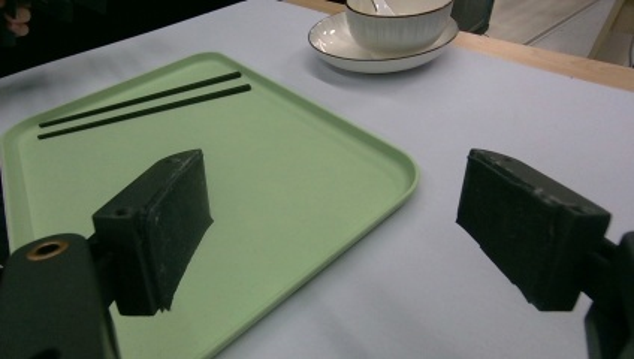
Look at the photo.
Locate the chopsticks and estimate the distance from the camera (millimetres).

(142,111), 367 millimetres

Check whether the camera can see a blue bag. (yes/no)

No

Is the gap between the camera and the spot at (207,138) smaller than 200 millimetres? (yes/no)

No

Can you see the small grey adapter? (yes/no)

No

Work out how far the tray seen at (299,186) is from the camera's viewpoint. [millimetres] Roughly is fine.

The tray seen at (299,186) is at a depth of 257 millimetres.

